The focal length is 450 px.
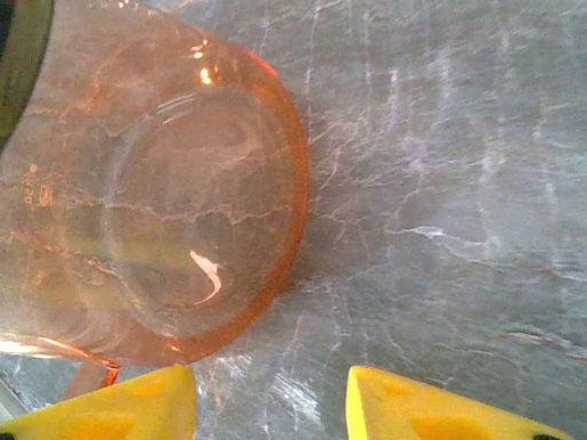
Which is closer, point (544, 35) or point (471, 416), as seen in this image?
point (471, 416)

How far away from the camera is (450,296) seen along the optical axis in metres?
0.11

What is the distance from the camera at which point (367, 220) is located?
12.2cm

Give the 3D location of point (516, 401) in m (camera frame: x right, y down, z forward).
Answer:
(0.049, 0.040, 0.101)

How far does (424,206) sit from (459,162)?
0.046 feet

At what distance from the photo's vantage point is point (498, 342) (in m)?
0.10

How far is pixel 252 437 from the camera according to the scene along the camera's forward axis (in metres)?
0.13

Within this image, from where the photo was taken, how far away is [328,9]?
138mm

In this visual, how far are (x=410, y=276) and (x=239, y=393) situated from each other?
0.201 ft

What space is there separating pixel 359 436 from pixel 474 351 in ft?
0.13

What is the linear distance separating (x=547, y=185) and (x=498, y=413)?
5.7 cm

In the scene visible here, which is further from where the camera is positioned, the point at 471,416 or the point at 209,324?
the point at 209,324

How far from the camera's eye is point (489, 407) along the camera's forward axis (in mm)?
73

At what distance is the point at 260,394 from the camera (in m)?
0.13

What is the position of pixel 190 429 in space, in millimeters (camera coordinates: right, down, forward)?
(-21, 43, 90)

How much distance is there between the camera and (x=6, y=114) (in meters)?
0.05

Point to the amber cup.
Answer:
(140, 212)
